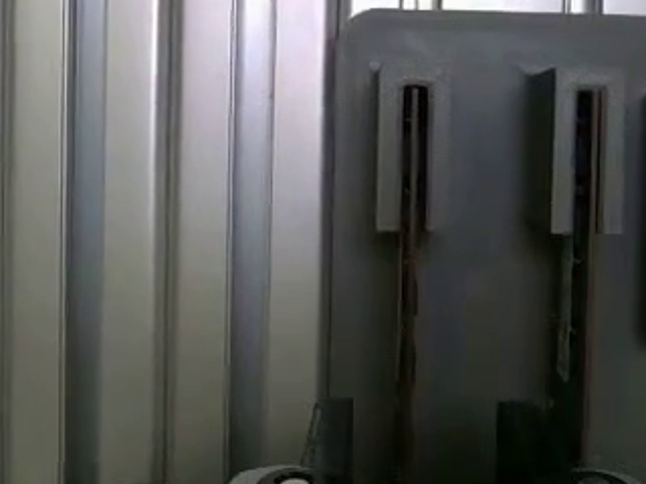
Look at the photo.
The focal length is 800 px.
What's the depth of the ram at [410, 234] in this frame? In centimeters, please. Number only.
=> 16.7
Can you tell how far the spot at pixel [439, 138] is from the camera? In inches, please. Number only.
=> 6.4
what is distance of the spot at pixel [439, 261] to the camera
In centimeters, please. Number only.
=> 18.6
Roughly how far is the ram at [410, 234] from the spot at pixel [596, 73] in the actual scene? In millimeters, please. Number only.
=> 51
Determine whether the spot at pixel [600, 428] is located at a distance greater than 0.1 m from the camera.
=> yes
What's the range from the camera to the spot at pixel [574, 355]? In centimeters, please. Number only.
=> 17.4
